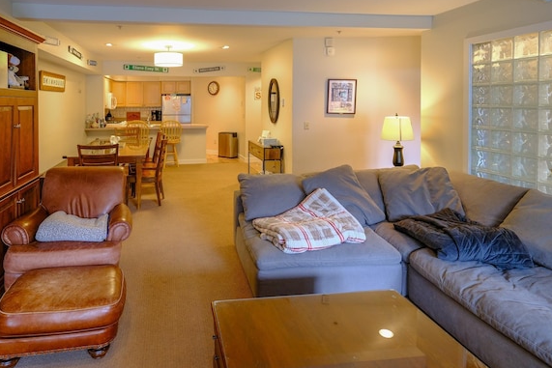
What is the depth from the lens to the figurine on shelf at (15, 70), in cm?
380.7
